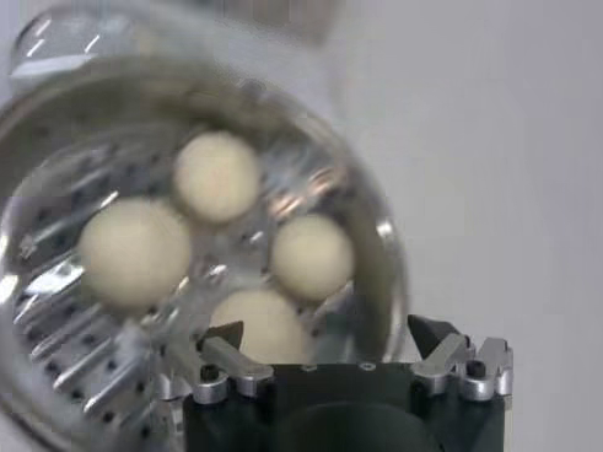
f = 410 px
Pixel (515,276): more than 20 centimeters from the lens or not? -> Yes
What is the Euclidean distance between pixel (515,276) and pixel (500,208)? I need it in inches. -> 3.1 inches
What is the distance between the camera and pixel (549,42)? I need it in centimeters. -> 45.7 centimeters
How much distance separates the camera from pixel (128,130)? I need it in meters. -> 0.296 meters
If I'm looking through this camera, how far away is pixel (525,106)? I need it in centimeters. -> 46.8 centimeters
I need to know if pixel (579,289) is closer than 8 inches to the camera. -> No
